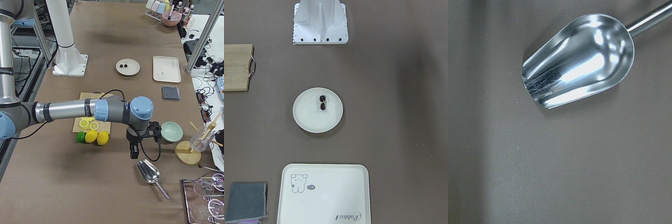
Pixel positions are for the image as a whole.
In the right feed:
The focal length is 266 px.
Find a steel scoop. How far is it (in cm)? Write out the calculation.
Location: (579, 60)
Edge pixels: (591, 14), (631, 67)
Size in the image = sqrt((631 - 591)^2 + (67 - 14)^2) = 66 px
Physical size: about 8.4 cm
Depth = focal length * physical size / size in the image = 266 * 8.4 / 66 = 33.9 cm
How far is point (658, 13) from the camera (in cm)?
33.5
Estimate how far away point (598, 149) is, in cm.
38.2
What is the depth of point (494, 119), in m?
0.375
